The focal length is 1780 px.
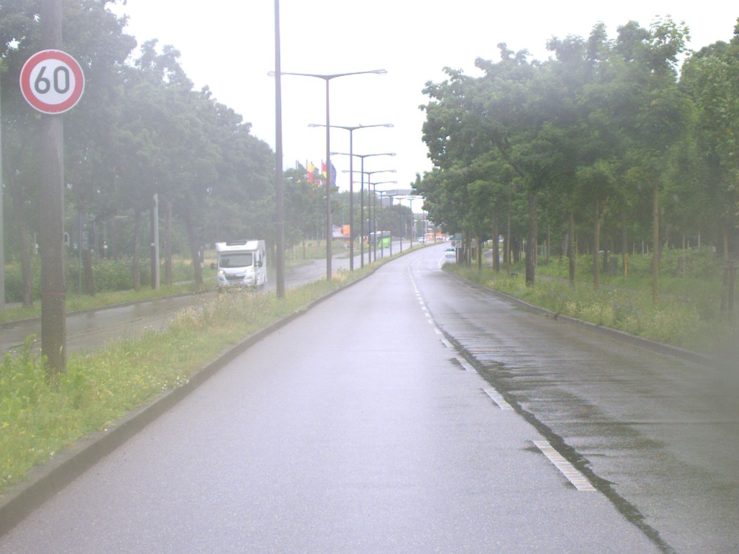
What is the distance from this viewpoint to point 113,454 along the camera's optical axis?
12.6 meters

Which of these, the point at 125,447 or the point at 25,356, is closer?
the point at 125,447

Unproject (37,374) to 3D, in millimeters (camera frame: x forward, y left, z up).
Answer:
(15541, 2909, -850)

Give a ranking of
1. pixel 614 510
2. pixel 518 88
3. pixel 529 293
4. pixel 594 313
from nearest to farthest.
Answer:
pixel 614 510 < pixel 594 313 < pixel 518 88 < pixel 529 293

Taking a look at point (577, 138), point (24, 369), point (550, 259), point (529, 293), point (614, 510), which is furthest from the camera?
point (550, 259)

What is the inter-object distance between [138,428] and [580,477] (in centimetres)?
397

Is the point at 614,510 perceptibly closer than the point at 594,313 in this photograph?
Yes

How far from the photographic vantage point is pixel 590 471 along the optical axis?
41.1 feet

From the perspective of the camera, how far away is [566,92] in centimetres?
5119

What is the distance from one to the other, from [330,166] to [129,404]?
10.5ft

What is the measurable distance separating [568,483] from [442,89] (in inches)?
2328

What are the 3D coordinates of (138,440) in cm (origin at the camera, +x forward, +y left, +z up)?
(1384, 181, -127)

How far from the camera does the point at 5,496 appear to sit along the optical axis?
31.9 feet

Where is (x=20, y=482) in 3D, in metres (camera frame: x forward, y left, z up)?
(10.19, 2.00, -1.18)

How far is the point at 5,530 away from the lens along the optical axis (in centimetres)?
918

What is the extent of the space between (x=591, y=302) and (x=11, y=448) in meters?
33.2

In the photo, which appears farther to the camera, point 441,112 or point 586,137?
point 441,112

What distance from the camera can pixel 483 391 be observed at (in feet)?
65.0

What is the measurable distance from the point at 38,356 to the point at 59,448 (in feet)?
13.4

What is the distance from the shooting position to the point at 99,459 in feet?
39.3

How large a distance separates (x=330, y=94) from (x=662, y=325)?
1742 cm

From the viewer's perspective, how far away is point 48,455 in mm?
11330

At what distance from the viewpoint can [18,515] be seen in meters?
9.42
